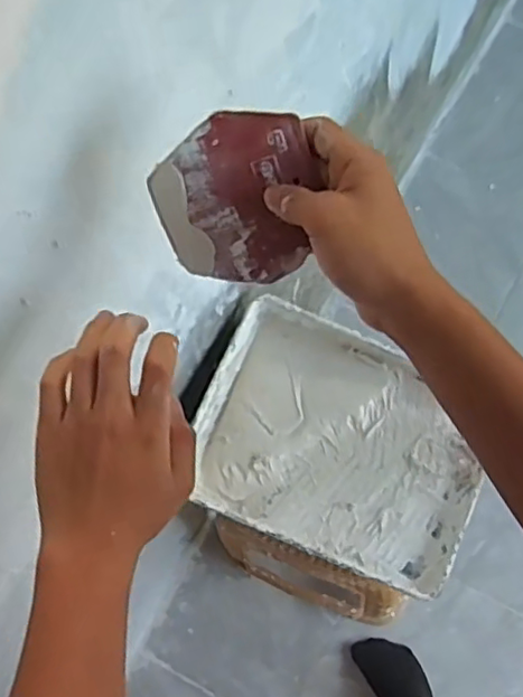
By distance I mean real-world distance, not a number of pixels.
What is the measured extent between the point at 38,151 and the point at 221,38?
206 mm

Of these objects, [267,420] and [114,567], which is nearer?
[114,567]

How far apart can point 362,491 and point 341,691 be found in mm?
544

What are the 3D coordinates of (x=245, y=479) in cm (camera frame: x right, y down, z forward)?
(-1.9, 16.7, 85.4)

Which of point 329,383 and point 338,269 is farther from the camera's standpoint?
point 329,383

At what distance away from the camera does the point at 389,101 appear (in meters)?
1.070

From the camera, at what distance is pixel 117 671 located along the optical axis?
1.146ft

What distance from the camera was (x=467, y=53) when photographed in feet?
4.607

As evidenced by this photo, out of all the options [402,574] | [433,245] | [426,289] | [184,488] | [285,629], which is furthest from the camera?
[433,245]

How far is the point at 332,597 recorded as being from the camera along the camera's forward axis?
3.519 ft

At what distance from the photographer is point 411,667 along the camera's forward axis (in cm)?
113.8

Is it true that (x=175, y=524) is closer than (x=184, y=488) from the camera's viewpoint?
No

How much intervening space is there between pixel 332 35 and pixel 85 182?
0.393 meters

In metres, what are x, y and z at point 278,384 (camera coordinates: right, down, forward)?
(0.023, 0.049, 0.885)

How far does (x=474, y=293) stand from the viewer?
4.719ft

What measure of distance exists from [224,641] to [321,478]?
1.816ft

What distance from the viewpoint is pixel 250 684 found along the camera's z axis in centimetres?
118.6

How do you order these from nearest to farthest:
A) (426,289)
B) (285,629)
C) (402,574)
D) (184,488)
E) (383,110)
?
(426,289) < (184,488) < (402,574) < (383,110) < (285,629)

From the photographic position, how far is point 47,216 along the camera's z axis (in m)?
0.478

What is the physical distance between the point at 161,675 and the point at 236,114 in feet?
3.550

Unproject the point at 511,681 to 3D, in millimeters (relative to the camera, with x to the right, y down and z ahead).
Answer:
(438, 586, 1093)

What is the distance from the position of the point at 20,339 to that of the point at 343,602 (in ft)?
2.518

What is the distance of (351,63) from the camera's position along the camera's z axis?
34.09 inches
